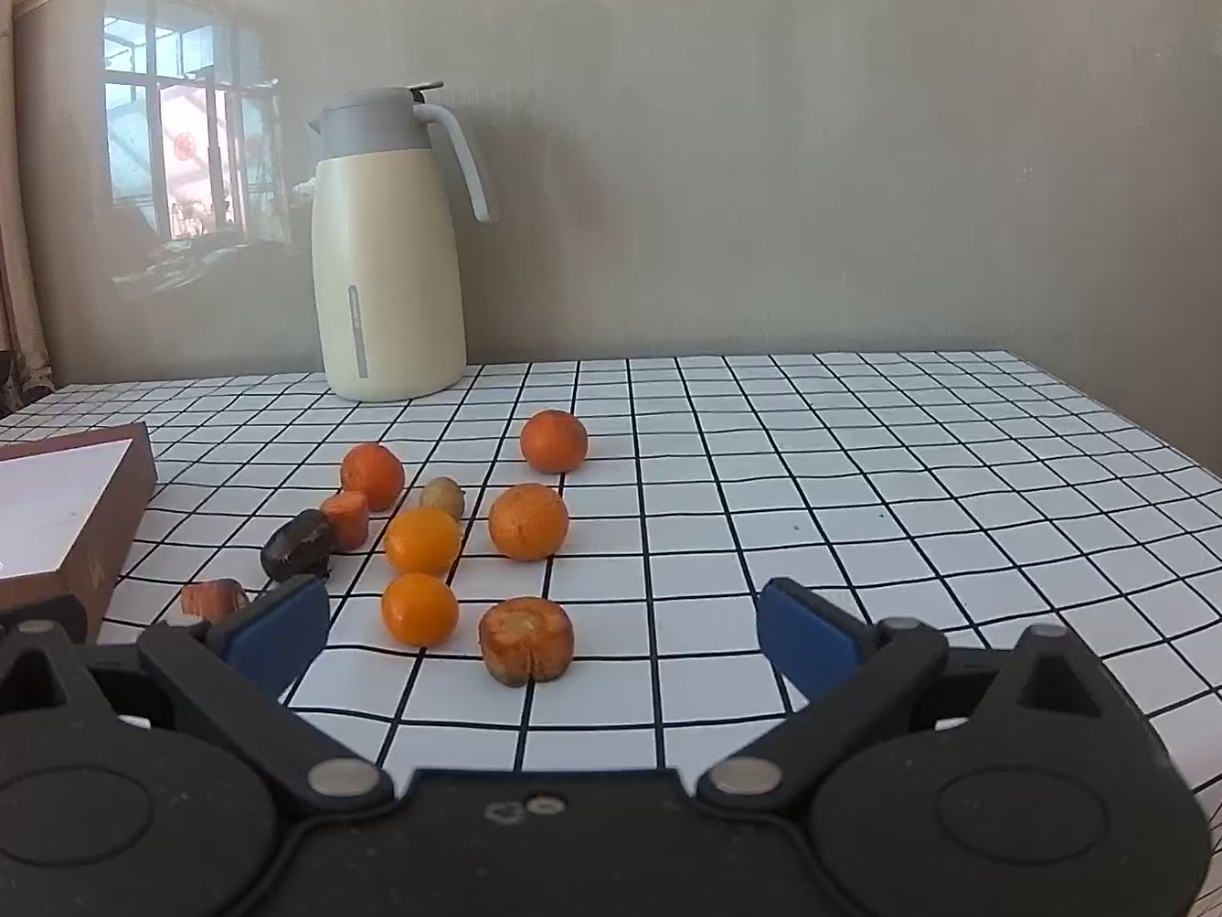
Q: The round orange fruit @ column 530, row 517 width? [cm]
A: I'd estimate 3.8 centimetres.
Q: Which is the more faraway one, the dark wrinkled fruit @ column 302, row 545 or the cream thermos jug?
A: Probably the cream thermos jug.
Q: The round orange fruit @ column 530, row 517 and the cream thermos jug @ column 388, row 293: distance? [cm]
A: Roughly 30.0 centimetres.
